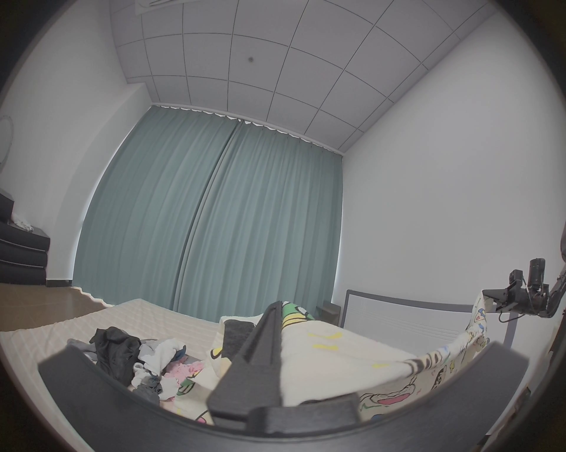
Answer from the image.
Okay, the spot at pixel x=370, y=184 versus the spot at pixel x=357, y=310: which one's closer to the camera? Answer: the spot at pixel x=357, y=310
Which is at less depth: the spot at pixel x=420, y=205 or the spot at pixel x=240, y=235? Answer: the spot at pixel x=420, y=205
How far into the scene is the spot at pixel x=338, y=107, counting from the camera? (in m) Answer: 1.6 m
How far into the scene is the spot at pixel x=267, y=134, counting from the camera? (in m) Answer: 2.0 m
